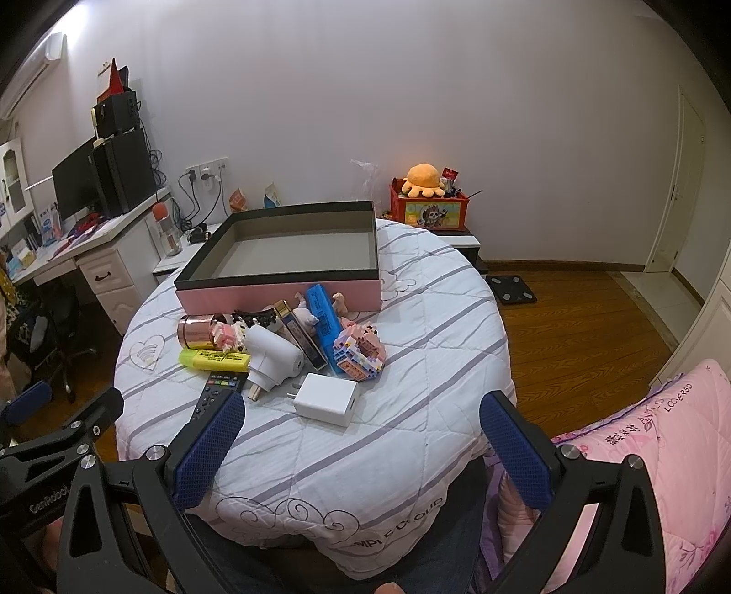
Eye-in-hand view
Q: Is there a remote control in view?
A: Yes, a dark remote control is lying in view.
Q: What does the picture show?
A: It shows a room where two gripper jaws face a cloth-covered surface holding an open box and a pile of small objects.
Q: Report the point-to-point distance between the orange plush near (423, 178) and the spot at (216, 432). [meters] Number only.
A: 1.216
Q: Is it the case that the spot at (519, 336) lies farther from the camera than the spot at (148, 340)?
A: Yep
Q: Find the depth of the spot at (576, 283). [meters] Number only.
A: 1.571
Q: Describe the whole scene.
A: An open pink box with a black rim sits on a white striped quilted cover, with a yellow highlighter, a remote, a white adapter and other small items in front of it. Behind are a plain pale wall and a red box with an orange octopus toy on top, with a desk and monitor to the left. Gripper jaws with blue pads reach in from the bottom, and a pink cushion is at the lower right.
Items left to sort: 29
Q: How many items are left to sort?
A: There are 29 items left to sort.
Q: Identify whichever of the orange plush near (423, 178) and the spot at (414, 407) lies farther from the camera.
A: orange plush near (423, 178)
